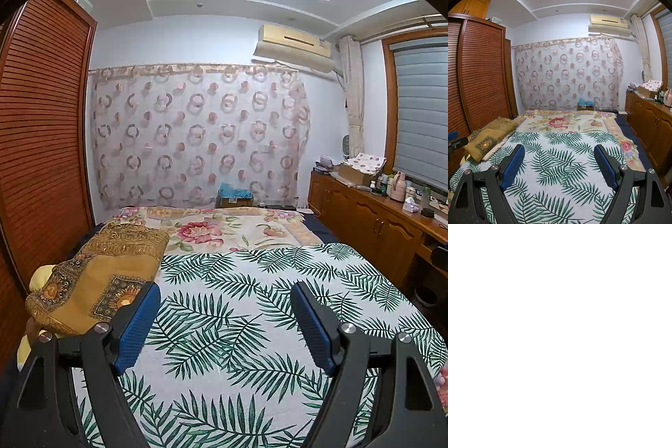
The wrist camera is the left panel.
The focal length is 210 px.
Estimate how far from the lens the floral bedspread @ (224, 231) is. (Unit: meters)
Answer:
1.250 m
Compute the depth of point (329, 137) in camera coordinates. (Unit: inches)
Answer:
81.5 in
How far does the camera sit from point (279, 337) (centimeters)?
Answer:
30.3 cm
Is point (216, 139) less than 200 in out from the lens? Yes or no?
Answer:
Yes
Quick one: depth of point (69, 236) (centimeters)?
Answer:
91.2 cm
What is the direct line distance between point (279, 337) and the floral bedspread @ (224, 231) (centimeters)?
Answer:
96.2 cm
